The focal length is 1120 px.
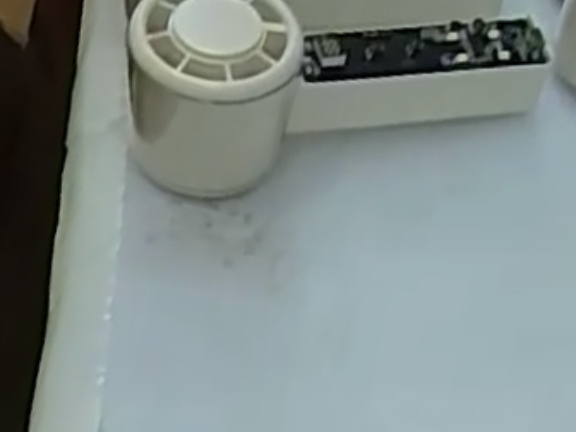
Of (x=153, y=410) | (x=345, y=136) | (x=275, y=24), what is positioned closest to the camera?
(x=153, y=410)

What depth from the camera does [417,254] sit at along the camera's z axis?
0.372 meters

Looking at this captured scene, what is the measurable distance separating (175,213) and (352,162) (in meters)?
0.066

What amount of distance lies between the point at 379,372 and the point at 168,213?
0.319ft

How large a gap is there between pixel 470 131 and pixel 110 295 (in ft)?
0.490

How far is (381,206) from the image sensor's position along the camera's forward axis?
38.7 cm

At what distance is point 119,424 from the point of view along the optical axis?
329 mm

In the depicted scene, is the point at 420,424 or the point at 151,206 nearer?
the point at 420,424

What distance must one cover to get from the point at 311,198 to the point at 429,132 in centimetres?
5.6

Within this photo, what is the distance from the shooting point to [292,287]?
36.7 centimetres

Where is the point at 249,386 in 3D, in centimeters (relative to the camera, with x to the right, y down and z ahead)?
(-1.2, 5.2, 33.7)

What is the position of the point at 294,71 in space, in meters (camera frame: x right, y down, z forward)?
(0.002, -0.047, 0.366)

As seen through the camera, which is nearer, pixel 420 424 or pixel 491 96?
pixel 420 424

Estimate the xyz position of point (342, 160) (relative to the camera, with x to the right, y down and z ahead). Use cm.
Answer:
(1.9, -2.0, 40.2)

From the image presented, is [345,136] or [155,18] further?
[345,136]

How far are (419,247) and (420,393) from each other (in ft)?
0.186

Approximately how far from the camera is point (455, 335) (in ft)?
1.157

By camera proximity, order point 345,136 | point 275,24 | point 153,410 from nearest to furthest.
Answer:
point 153,410 → point 275,24 → point 345,136

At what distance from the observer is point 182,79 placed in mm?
350

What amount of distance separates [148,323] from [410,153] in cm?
11.9

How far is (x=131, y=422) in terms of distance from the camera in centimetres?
33.0

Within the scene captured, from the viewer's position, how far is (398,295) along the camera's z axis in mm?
359

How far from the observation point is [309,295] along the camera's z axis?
0.362 metres
